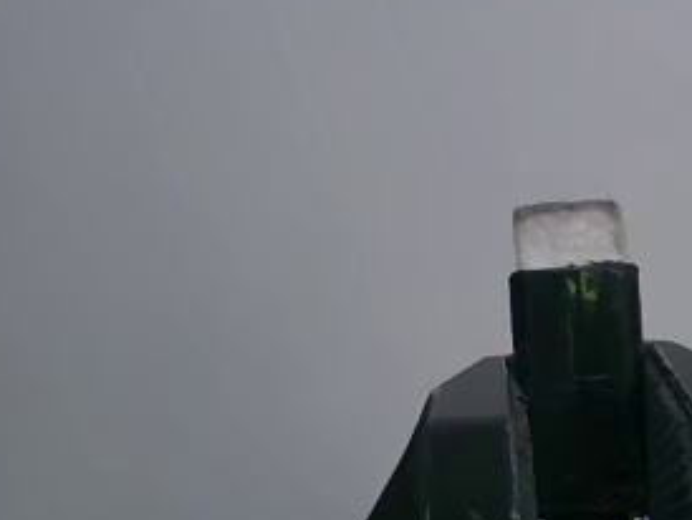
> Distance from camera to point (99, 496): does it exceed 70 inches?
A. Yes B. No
B
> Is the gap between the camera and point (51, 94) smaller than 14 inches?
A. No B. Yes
A
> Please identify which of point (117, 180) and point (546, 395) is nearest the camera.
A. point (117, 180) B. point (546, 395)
B
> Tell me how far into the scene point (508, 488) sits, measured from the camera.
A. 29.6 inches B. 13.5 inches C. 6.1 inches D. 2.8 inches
D
